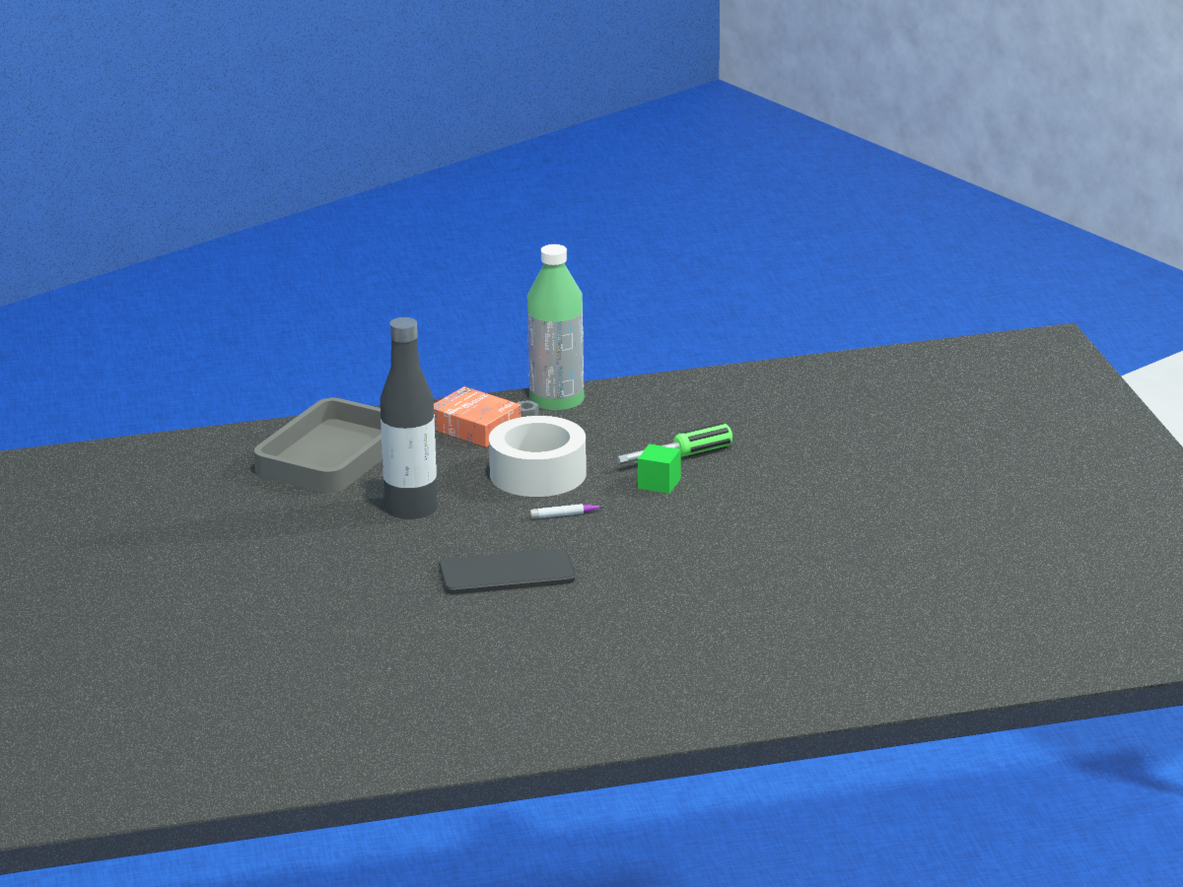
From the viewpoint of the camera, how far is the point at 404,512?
4.038 metres

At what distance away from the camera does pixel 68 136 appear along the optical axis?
259.83 inches

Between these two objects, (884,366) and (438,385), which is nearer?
(884,366)

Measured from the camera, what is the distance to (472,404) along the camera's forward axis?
4.234m

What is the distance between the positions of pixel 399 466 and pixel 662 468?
0.304m

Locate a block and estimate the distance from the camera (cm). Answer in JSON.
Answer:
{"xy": [659, 468], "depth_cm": 407.9}

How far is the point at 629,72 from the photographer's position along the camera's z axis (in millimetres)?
7449

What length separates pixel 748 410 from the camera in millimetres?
4276

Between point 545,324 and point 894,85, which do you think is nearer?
point 545,324

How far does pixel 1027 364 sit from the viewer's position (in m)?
4.379

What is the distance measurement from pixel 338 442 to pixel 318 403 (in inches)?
2.53

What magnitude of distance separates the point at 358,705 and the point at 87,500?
22.52 inches

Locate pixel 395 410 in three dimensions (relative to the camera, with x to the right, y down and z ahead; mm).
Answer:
(-218, -37, 3981)

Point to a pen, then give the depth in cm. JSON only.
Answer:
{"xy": [562, 511], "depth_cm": 403.7}

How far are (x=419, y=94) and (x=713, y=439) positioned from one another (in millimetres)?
3056

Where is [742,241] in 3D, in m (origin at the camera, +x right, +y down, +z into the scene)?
(0.290, -0.386, 6.852)

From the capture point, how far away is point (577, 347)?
4261 millimetres

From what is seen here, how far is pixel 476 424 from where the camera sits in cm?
419.2

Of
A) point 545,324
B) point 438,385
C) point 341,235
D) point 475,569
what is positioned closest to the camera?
point 475,569
